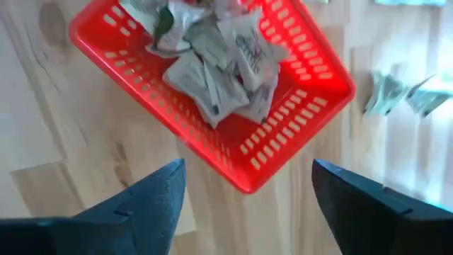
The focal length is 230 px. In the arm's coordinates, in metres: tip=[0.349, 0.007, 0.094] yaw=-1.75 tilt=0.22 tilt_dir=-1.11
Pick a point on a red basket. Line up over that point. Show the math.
Red basket: at (245, 149)
Going straight down, the gripper lands at: (222, 123)
Error right in the picture ≈ 0.019 m
Error up in the picture ≈ -0.022 m
Picture right, in the arm's axes = (cos(yaw), sin(yaw)) = (cos(-1.75), sin(-1.75)) = (-0.178, -0.984)
Picture up, in the arm's axes = (-sin(yaw), cos(yaw)) = (0.984, -0.178)
Move = error right * picture right + error up * picture up = 0.019 * (-0.178, -0.984) + (-0.022) * (0.984, -0.178) = (-0.025, -0.015) m
Target = tip + move = (0.349, 0.007) + (-0.025, -0.015) = (0.324, -0.008) m
Distance to move = sqrt((-0.025)^2 + (-0.015)^2) = 0.029 m
Lined up to begin with (within 0.02 m)? 0.029 >= 0.02, so no
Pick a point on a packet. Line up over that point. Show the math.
Packet: at (248, 44)
Going straight down, the gripper lands at: (222, 123)
Error right in the picture ≈ 0.015 m
Error up in the picture ≈ 0.064 m
Picture right, in the arm's axes = (cos(yaw), sin(yaw)) = (cos(-1.75), sin(-1.75)) = (-0.178, -0.984)
Picture up, in the arm's axes = (-sin(yaw), cos(yaw)) = (0.984, -0.178)
Move = error right * picture right + error up * picture up = 0.015 * (-0.178, -0.984) + 0.064 * (0.984, -0.178) = (0.060, -0.026) m
Target = tip + move = (0.349, 0.007) + (0.060, -0.026) = (0.409, -0.019) m
Distance to move = sqrt(0.060^2 + (-0.026)^2) = 0.065 m
Lined up to begin with (within 0.02 m)? 0.065 >= 0.02, so no
